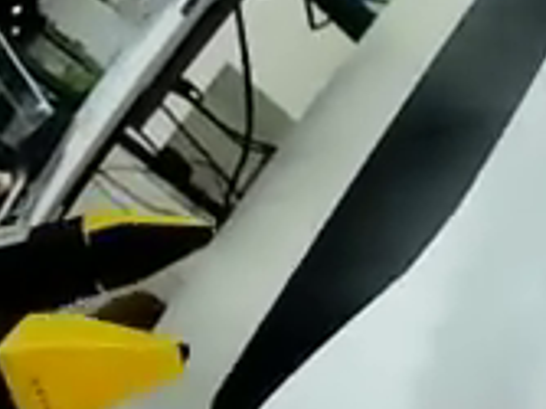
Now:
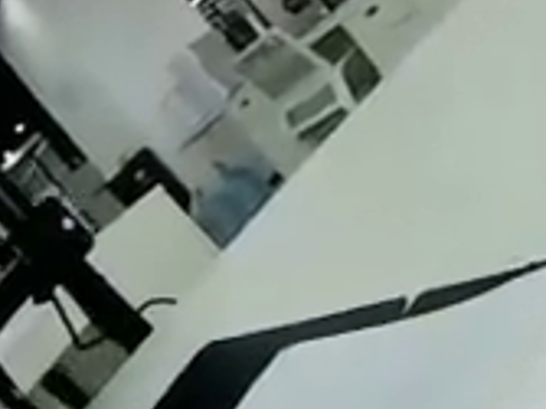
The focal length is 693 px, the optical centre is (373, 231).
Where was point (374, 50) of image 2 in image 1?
out of view
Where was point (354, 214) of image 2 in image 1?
out of view
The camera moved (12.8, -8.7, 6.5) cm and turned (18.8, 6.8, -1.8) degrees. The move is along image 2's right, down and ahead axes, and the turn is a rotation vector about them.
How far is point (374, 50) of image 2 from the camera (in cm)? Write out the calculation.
Match in image 1: out of view, so can't triangulate
Estimated depth ≈ 281.2 cm
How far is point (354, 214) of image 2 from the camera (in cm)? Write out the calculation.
Match in image 1: out of view, so can't triangulate
Estimated depth ≈ 41.3 cm
